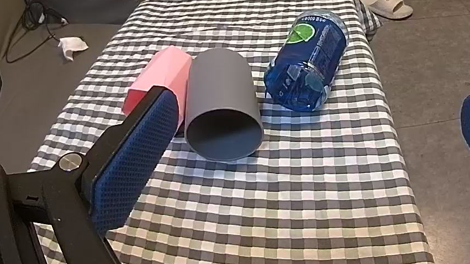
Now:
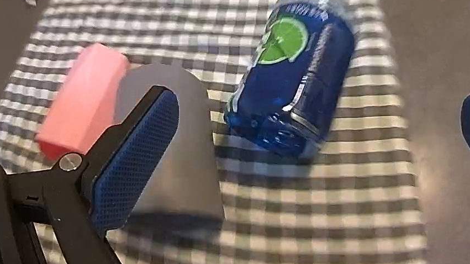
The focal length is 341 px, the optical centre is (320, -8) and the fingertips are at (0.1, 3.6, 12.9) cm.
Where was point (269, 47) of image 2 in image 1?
[292, 36]
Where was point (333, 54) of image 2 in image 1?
[332, 39]
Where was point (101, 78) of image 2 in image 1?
[176, 66]
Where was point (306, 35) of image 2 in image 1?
[314, 30]
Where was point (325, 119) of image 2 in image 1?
[328, 74]
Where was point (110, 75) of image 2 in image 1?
[181, 65]
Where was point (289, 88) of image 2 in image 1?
[305, 56]
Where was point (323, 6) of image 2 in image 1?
[324, 17]
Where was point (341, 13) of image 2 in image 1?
[336, 22]
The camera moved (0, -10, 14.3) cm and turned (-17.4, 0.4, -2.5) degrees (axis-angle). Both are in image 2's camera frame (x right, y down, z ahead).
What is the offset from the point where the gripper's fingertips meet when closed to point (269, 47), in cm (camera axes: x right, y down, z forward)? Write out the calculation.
In image 1: (292, 36)
Lens distortion: small
With the camera's turn undone = (292, 36) rotated by (17.4, -0.4, 2.5) degrees = (290, -70)
Disparity in y = -70 - 47 = -117 px
Pixels from centre = -70 - (-8) = -62 px
Depth = (focal length × move down - pixels from centre × move ahead) / disparity = (341 × (-10) - (-62) × 14.3) / (-117) = (-3410 - (-886.6)) / (-117) = -2523.4 / (-117) = 21.6 cm
Right of the camera ≈ -3.3 cm
Down from the camera ≈ 3.6 cm
From the fingertips = (right, down, depth) - fingertips = (-3.3, 3.6, 21.6) - (0.1, 3.6, 12.9) = (-3.4, 0.0, 8.7) cm
Is that point where the fingertips would close? no
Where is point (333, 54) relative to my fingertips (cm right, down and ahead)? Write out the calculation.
In image 1: (332, 39)
Lens distortion: small
With the camera's turn undone = (332, 39) rotated by (17.4, -0.4, 2.5) degrees = (330, -65)
Disparity in y = -65 - 54 = -119 px
Pixels from centre = -65 - (-8) = -57 px
Depth = (focal length × move down - pixels from centre × move ahead) / disparity = (341 × (-10) - (-57) × 14.3) / (-119) = (-3410 - (-815.1)) / (-119) = -2594.9 / (-119) = 21.8 cm
Right of the camera = (x - centre x) × depth / focal length = (333 - 320) × 21.8 / 341 = 0.8 cm
Down from the camera = (y - centre y) × depth / focal length = (54 - (-8)) × 21.8 / 341 = 4.0 cm
From the fingertips = (right, down, depth) - fingertips = (0.8, 4.0, 21.8) - (0.1, 3.6, 12.9) = (0.7, 0.4, 8.9) cm
Is that point where the fingertips would close? no
